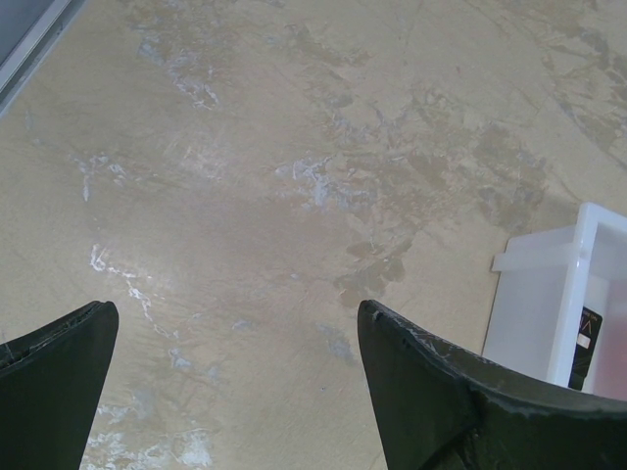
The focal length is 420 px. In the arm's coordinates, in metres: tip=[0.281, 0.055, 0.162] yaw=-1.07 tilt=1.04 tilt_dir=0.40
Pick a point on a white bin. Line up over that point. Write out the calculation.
White bin: pixel (535, 325)
Going straight down, the gripper lands at: (209, 317)
Error right in the image ≈ 0.210 m
Error up in the image ≈ -0.006 m
Image right, in the arm's axes = (cos(yaw), sin(yaw)) = (cos(-1.07), sin(-1.07)) = (0.480, -0.877)
Image up, in the arm's axes = (-sin(yaw), cos(yaw)) = (0.877, 0.480)
Move = error right · image right + error up · image up = 0.210 · (0.480, -0.877) + (-0.006) · (0.877, 0.480) = (0.096, -0.187) m
New position = tip + move = (0.281, 0.055) + (0.096, -0.187) = (0.377, -0.132) m
Distance to move = √(0.096² + (-0.187)²) = 0.210 m
Lined up before moving (within 0.02 m)? 0.210 ≥ 0.02, so no
